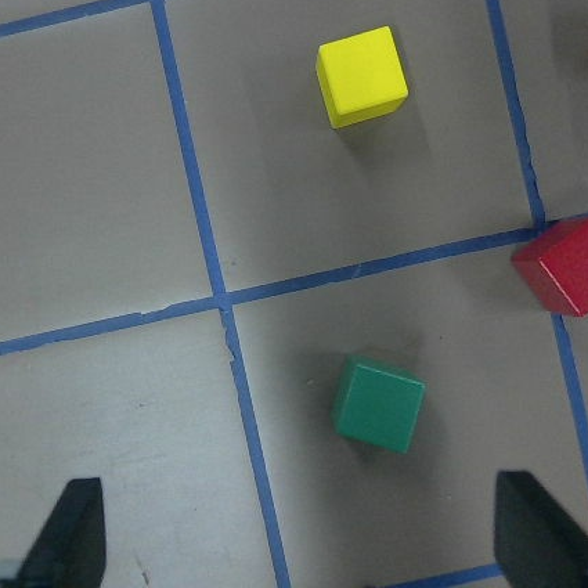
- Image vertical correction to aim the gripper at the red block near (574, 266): up
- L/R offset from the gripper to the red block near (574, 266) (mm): right: 203
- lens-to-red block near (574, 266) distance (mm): 422
